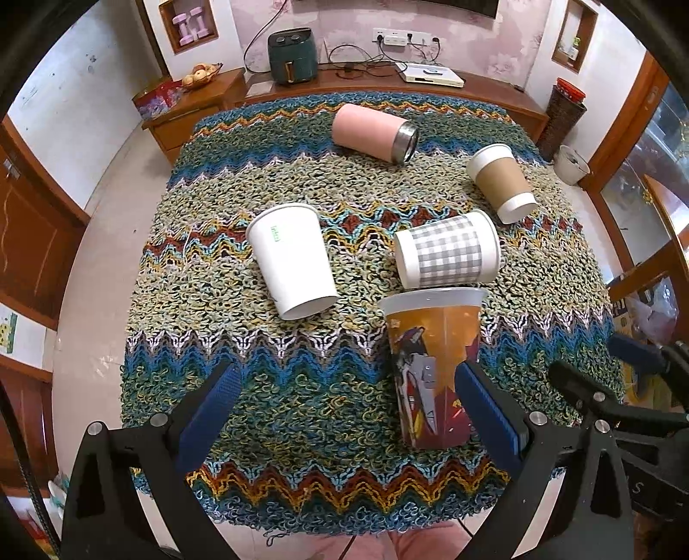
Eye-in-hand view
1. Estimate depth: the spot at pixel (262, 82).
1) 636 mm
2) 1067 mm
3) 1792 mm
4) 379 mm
2)
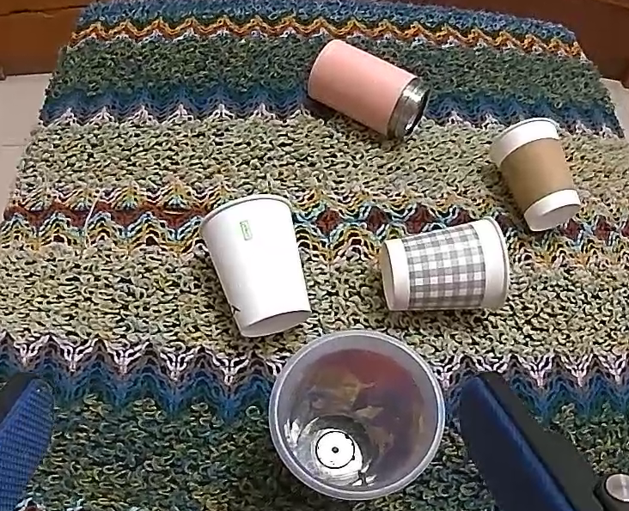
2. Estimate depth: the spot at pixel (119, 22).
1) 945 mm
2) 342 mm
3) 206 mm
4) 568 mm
4)
